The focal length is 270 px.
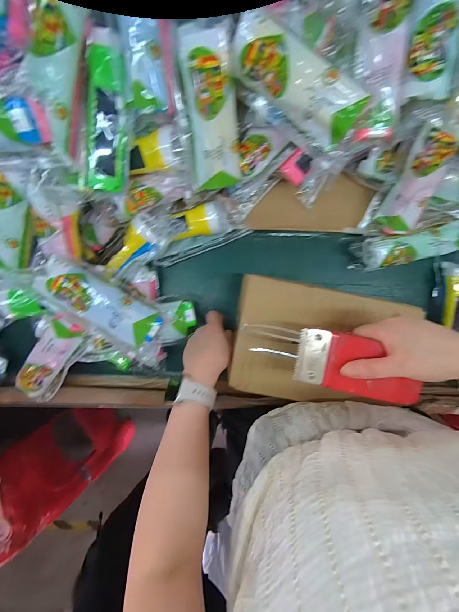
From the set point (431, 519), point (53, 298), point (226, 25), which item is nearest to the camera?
point (431, 519)

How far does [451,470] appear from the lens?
0.692ft

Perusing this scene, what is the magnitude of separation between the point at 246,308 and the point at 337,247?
0.223 meters

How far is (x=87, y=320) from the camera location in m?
0.389

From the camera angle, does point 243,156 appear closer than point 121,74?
No

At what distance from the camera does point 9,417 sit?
0.766m

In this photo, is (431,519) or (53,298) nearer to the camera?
(431,519)

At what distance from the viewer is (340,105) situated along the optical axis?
29.9cm

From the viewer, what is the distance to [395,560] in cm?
13.3

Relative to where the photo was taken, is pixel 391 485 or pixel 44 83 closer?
pixel 391 485

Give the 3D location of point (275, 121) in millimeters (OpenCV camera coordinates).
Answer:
(59, -237, 340)

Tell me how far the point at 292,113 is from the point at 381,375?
0.324m

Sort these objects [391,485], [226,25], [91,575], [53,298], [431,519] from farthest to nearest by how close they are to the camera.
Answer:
[91,575], [53,298], [226,25], [391,485], [431,519]

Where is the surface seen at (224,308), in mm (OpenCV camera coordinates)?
(-10, 5, 529)

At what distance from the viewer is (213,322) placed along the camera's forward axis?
1.419ft

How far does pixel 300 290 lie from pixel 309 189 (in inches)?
7.34

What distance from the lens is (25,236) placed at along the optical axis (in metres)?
0.384

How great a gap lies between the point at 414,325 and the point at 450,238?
27.5 centimetres

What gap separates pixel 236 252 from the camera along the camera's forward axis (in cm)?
50.3

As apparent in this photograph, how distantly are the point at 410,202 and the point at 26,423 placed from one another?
1.153 meters

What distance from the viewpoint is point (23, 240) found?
385mm

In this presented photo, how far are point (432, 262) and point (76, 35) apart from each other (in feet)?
1.969

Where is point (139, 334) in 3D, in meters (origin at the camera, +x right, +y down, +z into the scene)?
(-0.136, 0.043, 0.402)
